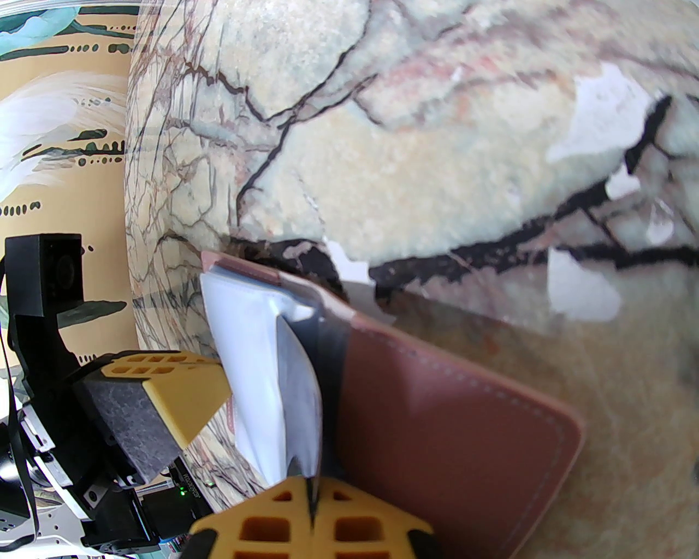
How much further from the camera does the point at (x=82, y=95) appear to be than the soft card holder seen at (x=447, y=415)? (Unit: cm) Reply in plain English. -> Just about 38.0 cm.
is the point at (x=199, y=214) closer than 8.2 cm to the camera -> no
Is the point at (x=475, y=205) at a shallower depth than the point at (x=392, y=260)? -> yes
Between the point at (x=48, y=213) and the point at (x=182, y=108), which is further from where the shot was taken? Reply in plain English. -> The point at (x=48, y=213), it's more distant.
Checking: how far is the soft card holder seen at (x=447, y=415) from the point at (x=82, y=95)? (Unit: cm) Reply in plain English. -> Straight line: 65.8 cm.
What's the 3D distance the point at (x=218, y=160) to the point at (x=392, y=260)? (Unit: cm) Reply in plain English. -> 11.2 cm
Estimate the real-world distance between the point at (x=182, y=108) and the point at (x=48, y=213). (Unit: cm) Reply in plain English. -> Approximately 42.7 cm.
Give me the range from the camera to the point at (x=218, y=160). (Unit: cm) Reply in plain English. -> Close to 16.0 cm.
